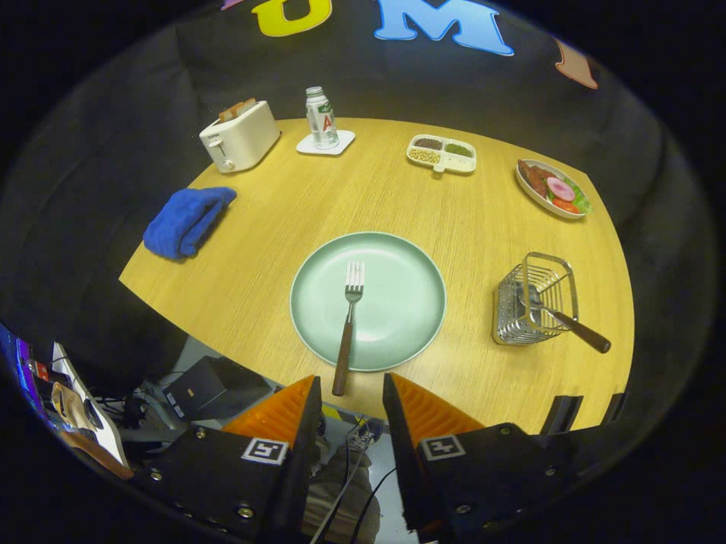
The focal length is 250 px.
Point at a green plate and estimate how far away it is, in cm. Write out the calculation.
Location: (401, 302)
Edges: (290, 301), (445, 301)
Size in the image = 445 - 290 = 155 px
Real size ≈ 21.1 cm
Distance from the camera = focal length · real size / size in the image = 250 · 21.1 / 155 = 34.0 cm
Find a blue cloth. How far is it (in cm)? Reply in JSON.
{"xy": [186, 221], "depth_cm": 38.9}
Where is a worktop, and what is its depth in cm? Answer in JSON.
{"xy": [280, 219], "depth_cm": 44.5}
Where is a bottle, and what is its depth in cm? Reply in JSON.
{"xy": [322, 117], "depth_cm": 44.8}
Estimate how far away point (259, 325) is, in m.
0.348
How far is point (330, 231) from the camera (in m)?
0.415
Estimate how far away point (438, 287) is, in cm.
31.9
